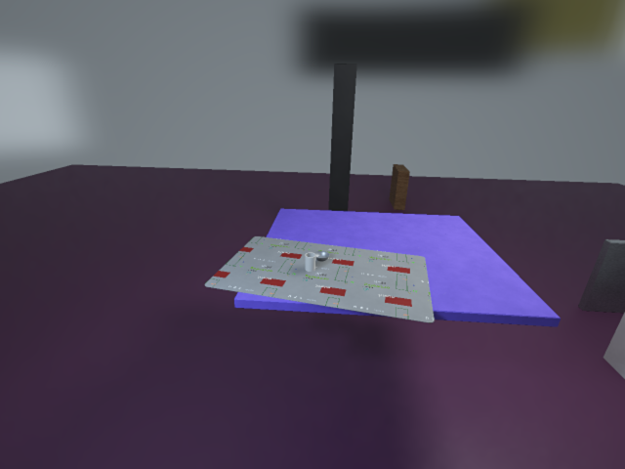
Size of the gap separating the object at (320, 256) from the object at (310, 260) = 38mm
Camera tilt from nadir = 67°
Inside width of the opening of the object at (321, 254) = 51mm
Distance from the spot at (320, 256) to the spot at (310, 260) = 114mm
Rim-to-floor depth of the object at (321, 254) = 14mm
